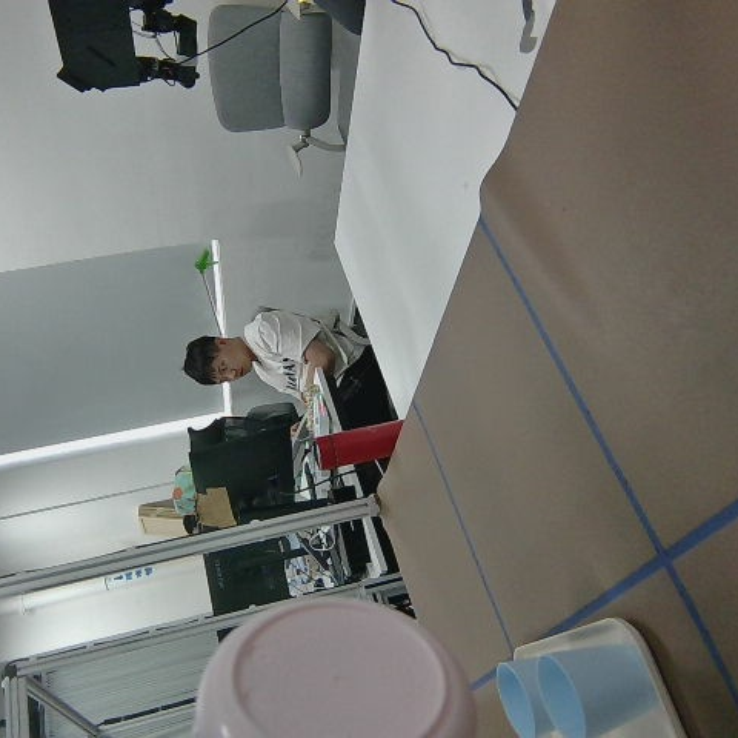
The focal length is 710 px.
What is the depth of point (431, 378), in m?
1.031
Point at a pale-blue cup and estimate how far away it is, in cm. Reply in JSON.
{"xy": [597, 688], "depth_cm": 59.8}
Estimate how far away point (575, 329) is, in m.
0.649
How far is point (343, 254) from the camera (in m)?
1.754
